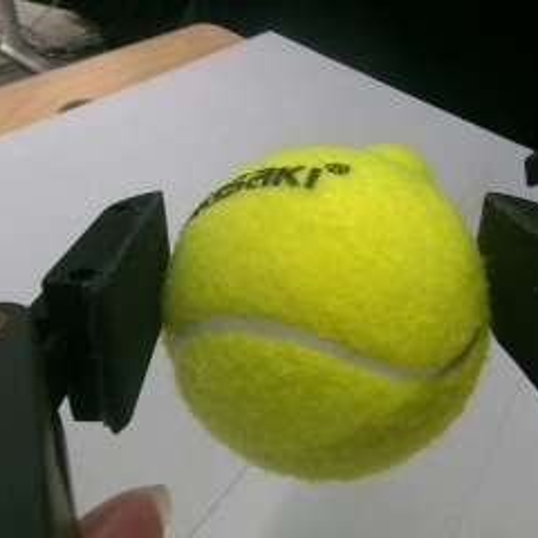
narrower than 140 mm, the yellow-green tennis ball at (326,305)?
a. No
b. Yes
b

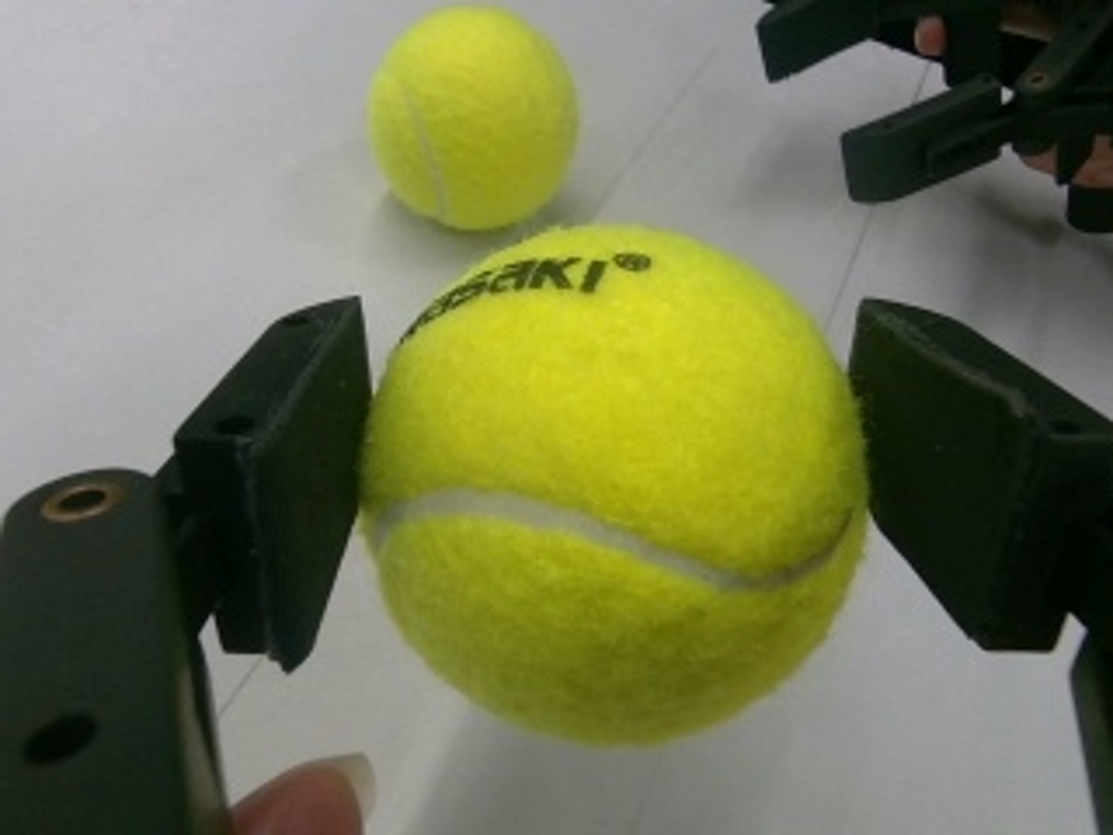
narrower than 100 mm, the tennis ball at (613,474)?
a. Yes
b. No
a

